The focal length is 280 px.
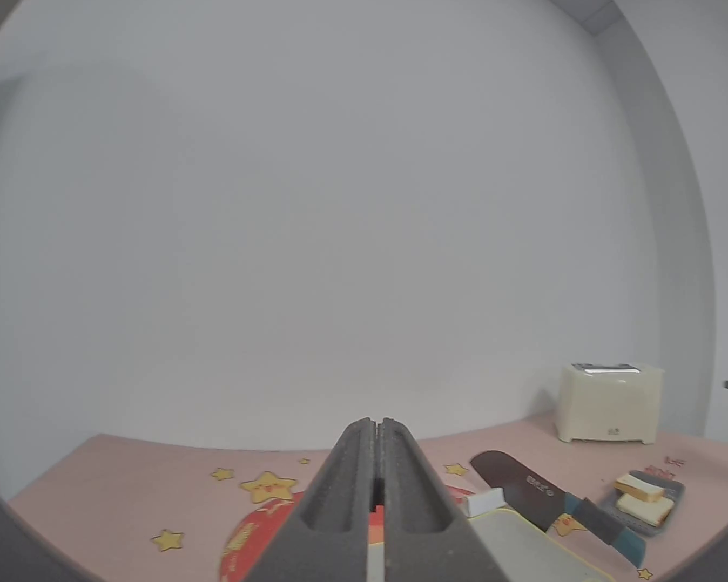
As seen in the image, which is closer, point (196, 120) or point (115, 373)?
point (115, 373)

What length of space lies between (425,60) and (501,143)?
1.044ft

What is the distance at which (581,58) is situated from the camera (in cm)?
93.4

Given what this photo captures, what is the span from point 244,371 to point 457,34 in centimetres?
112.4

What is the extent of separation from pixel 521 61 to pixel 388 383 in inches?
46.25

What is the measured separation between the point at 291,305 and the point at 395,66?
64.9 cm

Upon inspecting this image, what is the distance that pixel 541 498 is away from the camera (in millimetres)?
268

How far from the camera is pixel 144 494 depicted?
0.270 metres

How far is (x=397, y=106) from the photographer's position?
58.9cm

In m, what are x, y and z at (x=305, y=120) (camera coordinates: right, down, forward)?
(-0.124, -0.359, 0.525)

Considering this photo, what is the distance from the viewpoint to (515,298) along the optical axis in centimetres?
64.1

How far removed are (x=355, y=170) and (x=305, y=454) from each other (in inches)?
22.22

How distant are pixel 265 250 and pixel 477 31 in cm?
103.7

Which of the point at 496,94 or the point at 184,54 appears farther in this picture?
the point at 496,94

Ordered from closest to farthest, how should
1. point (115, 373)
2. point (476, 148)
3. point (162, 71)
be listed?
point (115, 373), point (162, 71), point (476, 148)

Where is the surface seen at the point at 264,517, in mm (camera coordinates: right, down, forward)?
(-127, 290, 290)

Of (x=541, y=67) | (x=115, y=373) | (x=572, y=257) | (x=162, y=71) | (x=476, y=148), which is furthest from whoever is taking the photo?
(x=541, y=67)

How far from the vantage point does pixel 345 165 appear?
0.545 m

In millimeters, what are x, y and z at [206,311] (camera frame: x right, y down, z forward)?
(-279, 37, 458)

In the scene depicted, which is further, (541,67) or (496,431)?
(541,67)

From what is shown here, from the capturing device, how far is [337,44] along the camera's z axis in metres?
0.559

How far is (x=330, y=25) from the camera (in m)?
0.558

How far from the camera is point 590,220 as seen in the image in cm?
76.4
